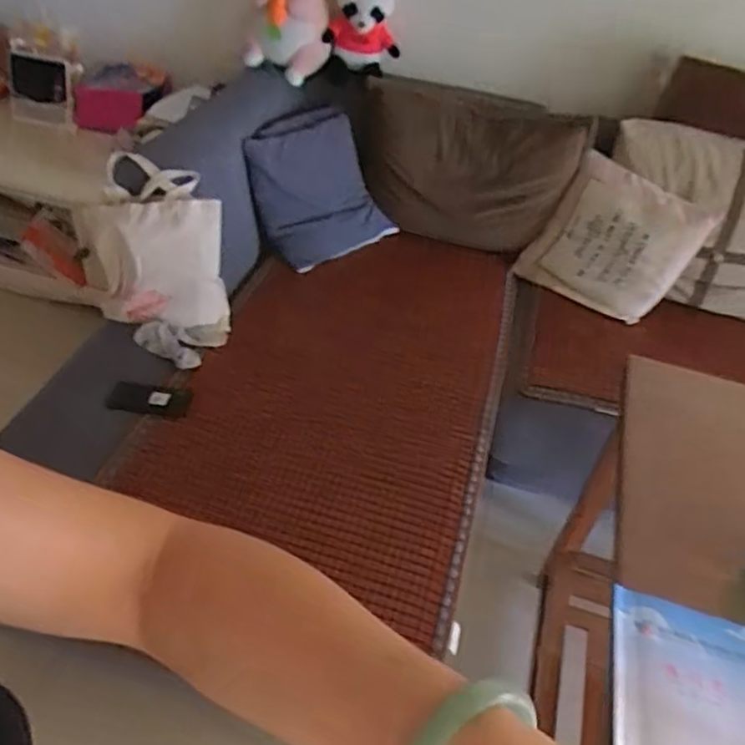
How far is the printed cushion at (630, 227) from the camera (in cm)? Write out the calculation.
Edge pixels: (556, 208), (685, 269)
Real size ≈ 38.3 cm
Size in the image = √((685 − 556)² + (269 − 208)²) = 143 px
Focal length ≈ 660 px
Depth = focal length × real size ÷ size in the image = 660 × 38.3 ÷ 143 = 176.8 cm
